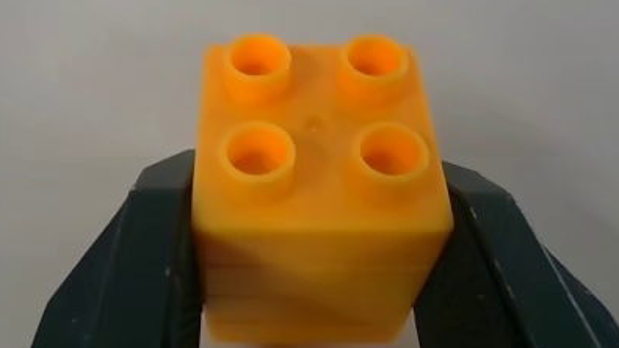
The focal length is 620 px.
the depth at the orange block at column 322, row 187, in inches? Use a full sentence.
Measured from the camera, the orange block at column 322, row 187 is 3.0 in away.
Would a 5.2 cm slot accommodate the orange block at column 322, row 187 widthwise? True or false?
True
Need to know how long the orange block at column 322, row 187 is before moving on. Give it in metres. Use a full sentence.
The object referred to as the orange block at column 322, row 187 is roughly 0.044 m long.
